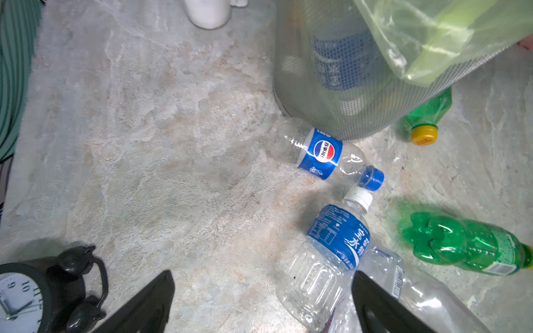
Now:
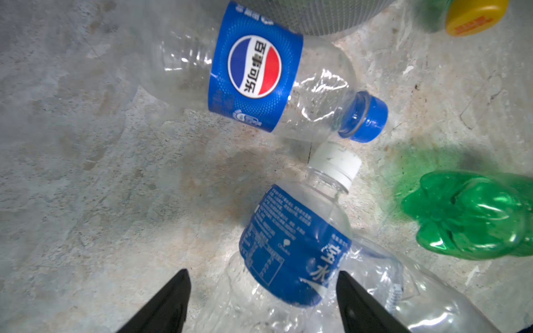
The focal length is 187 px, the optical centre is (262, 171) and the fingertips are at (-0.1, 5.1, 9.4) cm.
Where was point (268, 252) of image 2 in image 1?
[328, 230]
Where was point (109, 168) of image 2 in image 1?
[239, 190]
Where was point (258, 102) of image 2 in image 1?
[323, 164]
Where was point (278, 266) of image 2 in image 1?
[333, 235]
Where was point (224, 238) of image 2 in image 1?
[293, 239]
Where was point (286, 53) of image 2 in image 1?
[336, 147]
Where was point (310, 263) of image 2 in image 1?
[350, 235]
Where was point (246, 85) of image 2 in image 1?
[320, 157]
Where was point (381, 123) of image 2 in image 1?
[381, 181]
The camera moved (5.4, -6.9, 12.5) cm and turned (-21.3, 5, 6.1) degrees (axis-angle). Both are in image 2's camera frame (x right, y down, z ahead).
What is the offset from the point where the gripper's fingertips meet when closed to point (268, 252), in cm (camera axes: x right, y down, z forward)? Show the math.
Match in image 1: (328, 230)
Lens distortion: small
Without the rotation = (328, 230) rotated by (21.3, -5, -6.1) degrees = (310, 152)
Shift in y = 152 - 252 = -100 px
Pixels from centre = 152 - 171 = -19 px
Depth = (focal length * move down - pixels from centre * move ahead) / shift = (187 * (-6.9) - (-19) * 12.5) / (-100) = (-1290.3 - (-237.5)) / (-100) = -1052.8 / (-100) = 10.5 cm
Right of the camera ~ 0.3 cm
Down from the camera ~ 4.3 cm
Offset = (right, down, depth) - fingertips = (0.3, 4.3, 10.5) - (-0.1, 5.1, 9.4) = (0.4, -0.8, 1.1) cm
Between the fingers? maybe
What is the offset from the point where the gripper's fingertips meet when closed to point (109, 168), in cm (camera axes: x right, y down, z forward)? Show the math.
Match in image 1: (239, 190)
Lens distortion: small
Without the rotation = (239, 190) rotated by (21.3, -5, -6.1) degrees = (220, 122)
Shift in x = 220 - 109 = 111 px
Pixels from centre = 220 - 262 = -42 px
Depth = (focal length * move right - pixels from centre * move ahead) / shift = (187 * 5.4 - (-42) * 12.5) / 111 = (1009.8 - (-525)) / 111 = 1534.8 / 111 = 13.8 cm
Right of the camera = (x - centre x) * depth / focal length = (109 - 262) * 13.8 / 187 = -11.3 cm
Down from the camera = (y - centre y) * depth / focal length = (168 - 171) * 13.8 / 187 = -0.2 cm
Offset = (right, down, depth) - fingertips = (-11.3, -0.2, 13.8) - (-0.1, 5.1, 9.4) = (-11.2, -5.3, 4.4) cm
Between the fingers? no
